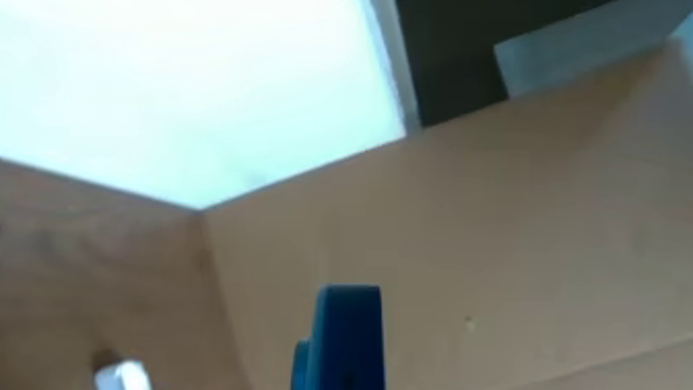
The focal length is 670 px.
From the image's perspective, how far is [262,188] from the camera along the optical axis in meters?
1.068

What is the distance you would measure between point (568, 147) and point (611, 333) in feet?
0.887

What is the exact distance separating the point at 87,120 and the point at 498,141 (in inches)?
23.68

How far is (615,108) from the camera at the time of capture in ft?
3.169

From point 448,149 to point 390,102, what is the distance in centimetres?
20.3

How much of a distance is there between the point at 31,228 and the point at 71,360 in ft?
0.425

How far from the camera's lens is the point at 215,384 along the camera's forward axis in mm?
911

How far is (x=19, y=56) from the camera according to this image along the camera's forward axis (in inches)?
17.77

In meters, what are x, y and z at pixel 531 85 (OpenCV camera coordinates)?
(0.276, -0.162, 1.027)

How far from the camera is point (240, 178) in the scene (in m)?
0.973

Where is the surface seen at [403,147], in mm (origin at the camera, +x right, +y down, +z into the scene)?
(85, -70, 1025)

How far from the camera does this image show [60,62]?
0.476 metres

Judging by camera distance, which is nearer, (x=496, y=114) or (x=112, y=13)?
(x=112, y=13)

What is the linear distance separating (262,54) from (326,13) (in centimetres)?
6.8

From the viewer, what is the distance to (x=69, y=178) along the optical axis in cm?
72.8

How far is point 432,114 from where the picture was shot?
1.039 metres

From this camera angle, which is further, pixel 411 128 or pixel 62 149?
pixel 411 128

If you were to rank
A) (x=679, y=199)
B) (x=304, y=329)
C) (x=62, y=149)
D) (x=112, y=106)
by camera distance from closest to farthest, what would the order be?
(x=112, y=106) → (x=62, y=149) → (x=679, y=199) → (x=304, y=329)

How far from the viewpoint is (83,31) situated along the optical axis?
44.5cm

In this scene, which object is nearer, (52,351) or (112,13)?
(112,13)

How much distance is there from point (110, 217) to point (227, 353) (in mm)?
319

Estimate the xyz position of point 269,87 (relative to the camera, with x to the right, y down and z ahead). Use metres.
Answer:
(-0.075, -0.102, 0.656)

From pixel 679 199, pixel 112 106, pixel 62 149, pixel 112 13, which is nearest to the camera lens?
pixel 112 13
